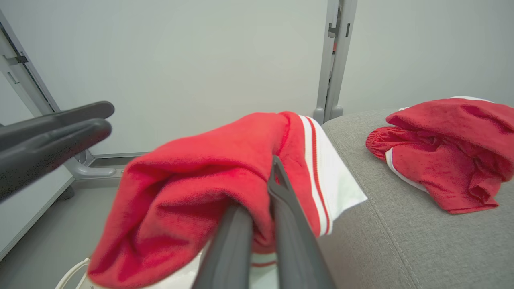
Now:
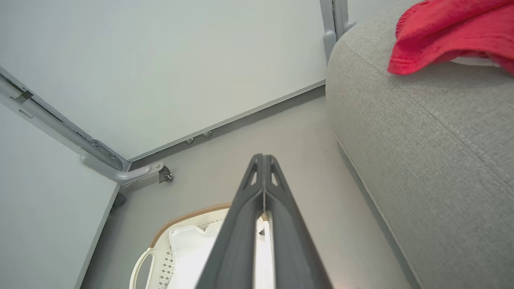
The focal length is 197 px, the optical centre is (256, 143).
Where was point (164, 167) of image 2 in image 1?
hidden
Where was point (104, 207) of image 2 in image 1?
[49, 197]
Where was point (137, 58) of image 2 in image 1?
[149, 69]
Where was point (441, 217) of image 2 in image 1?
out of view
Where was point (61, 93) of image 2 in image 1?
[58, 71]
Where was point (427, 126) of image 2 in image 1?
[372, 222]
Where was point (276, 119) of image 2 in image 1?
hidden
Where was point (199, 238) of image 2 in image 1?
hidden
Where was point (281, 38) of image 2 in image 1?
[280, 99]
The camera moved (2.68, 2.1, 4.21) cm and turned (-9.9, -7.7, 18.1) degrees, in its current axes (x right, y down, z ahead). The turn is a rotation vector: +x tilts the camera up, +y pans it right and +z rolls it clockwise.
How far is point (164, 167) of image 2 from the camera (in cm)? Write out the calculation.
In image 1: hidden, so can't triangulate
Estimated depth ≈ 77.5 cm
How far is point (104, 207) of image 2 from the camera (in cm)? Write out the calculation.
In image 1: (49, 197)
Lens distortion: too large to triangulate
Estimated depth ≈ 69.9 cm
